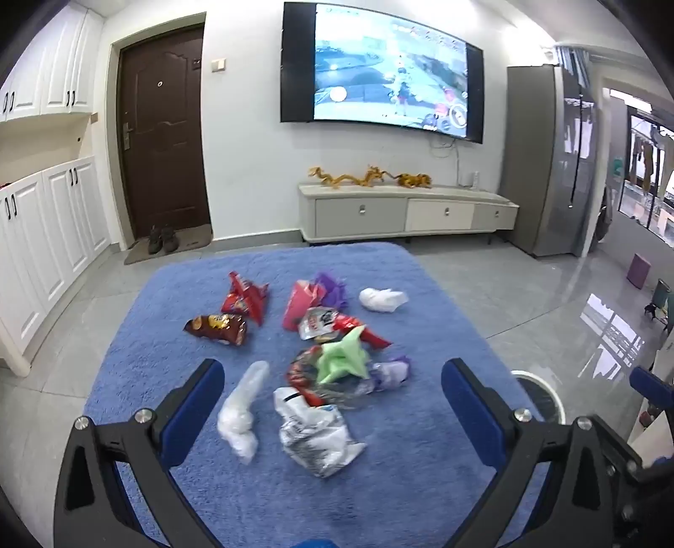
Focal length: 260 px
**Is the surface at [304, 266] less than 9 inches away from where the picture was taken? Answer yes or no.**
No

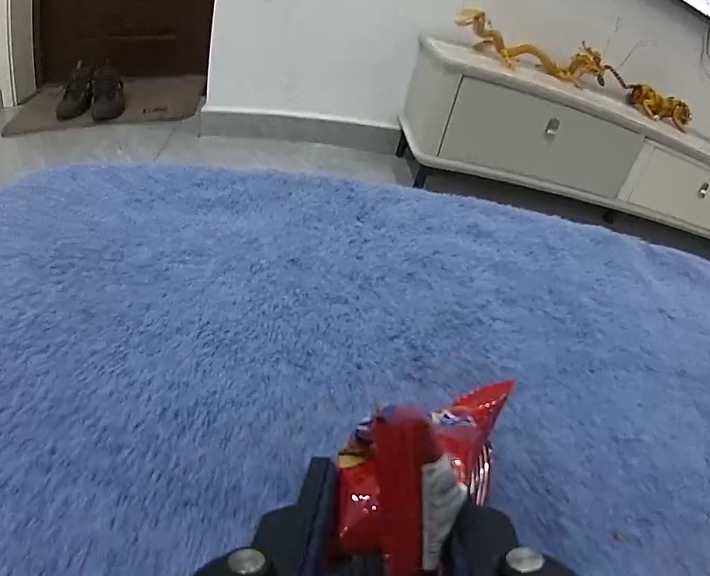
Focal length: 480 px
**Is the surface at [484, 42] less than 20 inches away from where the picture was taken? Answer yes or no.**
No

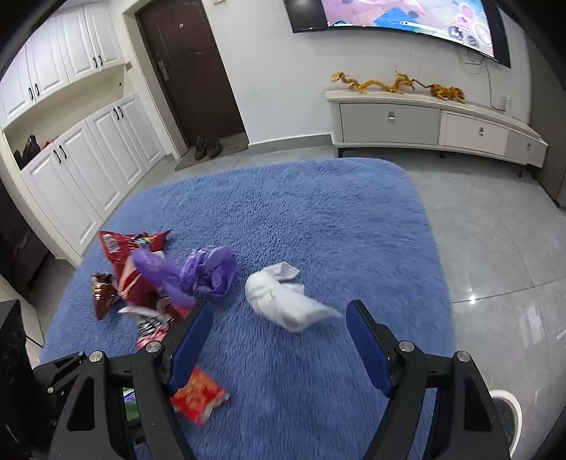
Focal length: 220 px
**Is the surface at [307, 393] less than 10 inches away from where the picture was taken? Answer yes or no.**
Yes

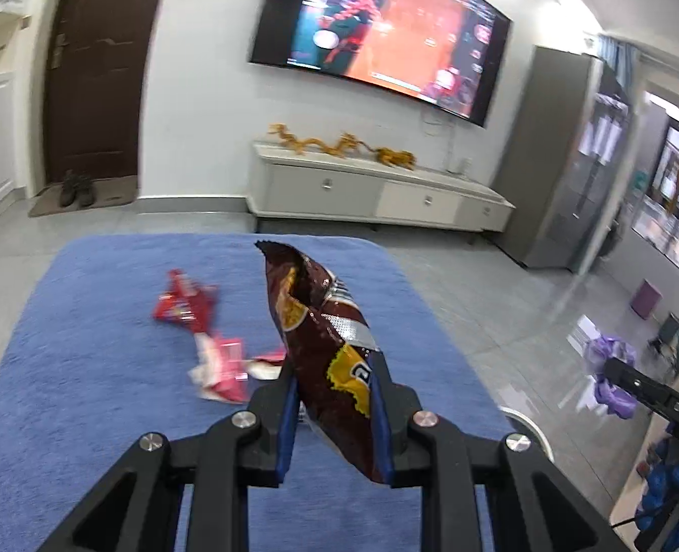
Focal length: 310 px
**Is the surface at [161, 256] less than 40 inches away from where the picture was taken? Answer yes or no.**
Yes

